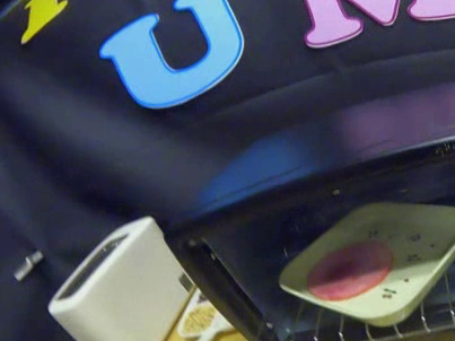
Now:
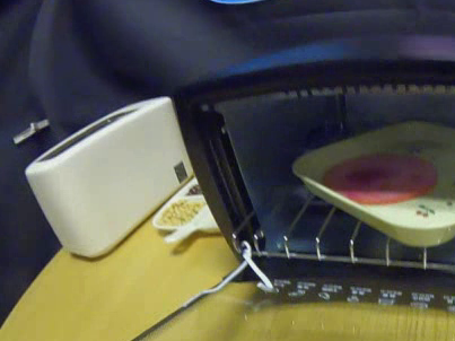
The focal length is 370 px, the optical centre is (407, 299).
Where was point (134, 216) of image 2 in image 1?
[160, 329]
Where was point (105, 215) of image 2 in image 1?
[134, 333]
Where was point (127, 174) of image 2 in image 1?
[140, 294]
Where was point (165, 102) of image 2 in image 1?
[149, 223]
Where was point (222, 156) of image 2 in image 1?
[222, 279]
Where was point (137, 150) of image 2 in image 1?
[142, 271]
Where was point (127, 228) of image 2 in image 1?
out of view
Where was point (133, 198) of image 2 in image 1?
[153, 313]
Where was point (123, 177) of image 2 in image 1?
[138, 300]
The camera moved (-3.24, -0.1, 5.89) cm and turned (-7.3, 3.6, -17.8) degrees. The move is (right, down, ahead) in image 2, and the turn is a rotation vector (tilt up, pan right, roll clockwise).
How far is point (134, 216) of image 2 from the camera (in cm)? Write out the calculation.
Match in image 1: (160, 329)
Lens distortion: too large to triangulate
Estimated depth: about 35.8 cm
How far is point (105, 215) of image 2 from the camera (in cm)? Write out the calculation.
Match in image 1: (134, 333)
Lens distortion: too large to triangulate
Estimated depth: about 31.3 cm
